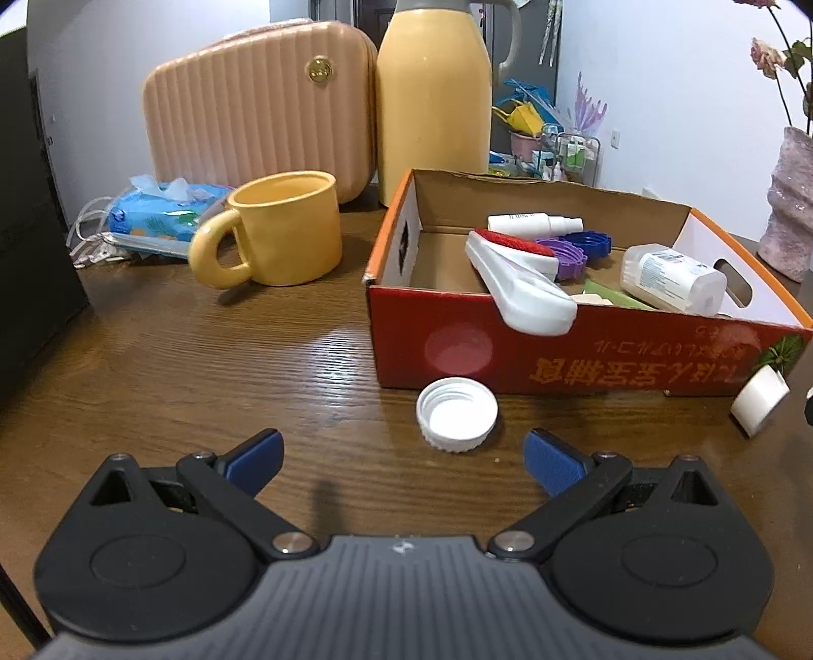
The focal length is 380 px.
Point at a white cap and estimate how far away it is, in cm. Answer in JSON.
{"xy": [456, 414], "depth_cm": 18.9}
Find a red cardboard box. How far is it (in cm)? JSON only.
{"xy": [585, 356], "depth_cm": 18.5}
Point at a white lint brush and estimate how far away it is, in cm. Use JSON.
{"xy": [519, 285], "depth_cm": 12.4}
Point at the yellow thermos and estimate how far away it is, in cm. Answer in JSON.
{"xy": [432, 102], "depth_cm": 34.8}
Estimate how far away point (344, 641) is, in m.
0.038
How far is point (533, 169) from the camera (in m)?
2.062
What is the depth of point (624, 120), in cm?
129.8
